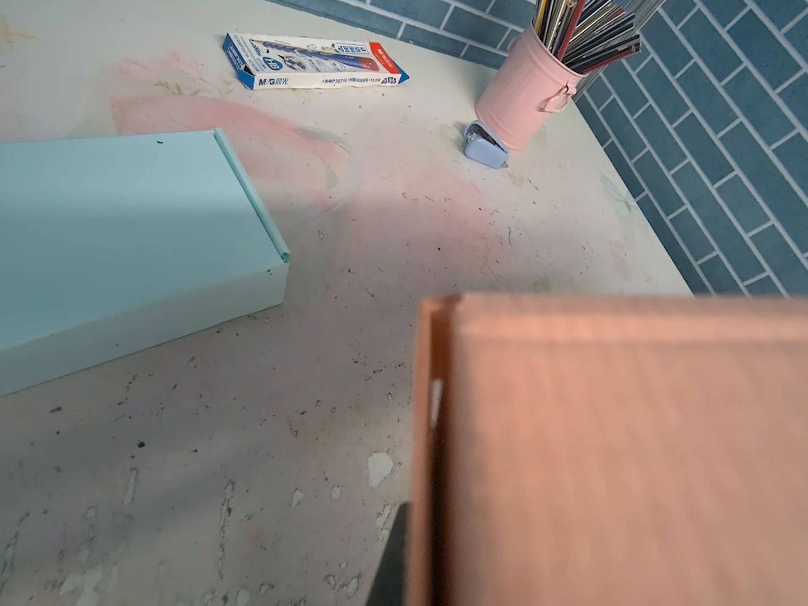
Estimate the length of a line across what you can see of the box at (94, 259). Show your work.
Real span ~ 11.7 cm
Opposite edges: (86, 139), (101, 362)
Span in the image = sqrt((101 - 86)**2 + (362 - 139)**2) = 224 px
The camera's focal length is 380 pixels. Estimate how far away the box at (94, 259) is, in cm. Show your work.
Distance from the camera = focal length * real span / span in the image = 380 * 11.7 / 224 = 19.8 cm
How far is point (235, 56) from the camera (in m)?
0.341
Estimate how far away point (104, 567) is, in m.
0.175
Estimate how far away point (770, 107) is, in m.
0.582
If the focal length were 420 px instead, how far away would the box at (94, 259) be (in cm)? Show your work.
Distance from the camera = focal length * real span / span in the image = 420 * 11.7 / 224 = 21.9 cm
